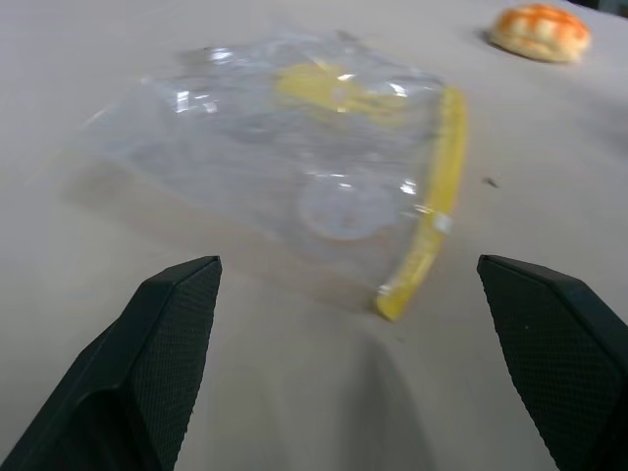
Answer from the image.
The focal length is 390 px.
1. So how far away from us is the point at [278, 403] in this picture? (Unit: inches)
Depth: 4.2 inches.
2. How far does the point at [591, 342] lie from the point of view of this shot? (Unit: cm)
6.3 centimeters, roughly.
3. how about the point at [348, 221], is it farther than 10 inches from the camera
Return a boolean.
false
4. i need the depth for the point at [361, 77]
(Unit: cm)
Roughly 26.5 centimeters from the viewpoint.
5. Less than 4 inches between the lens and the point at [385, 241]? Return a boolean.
false
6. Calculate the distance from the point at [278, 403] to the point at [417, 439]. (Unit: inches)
roughly 1.5 inches
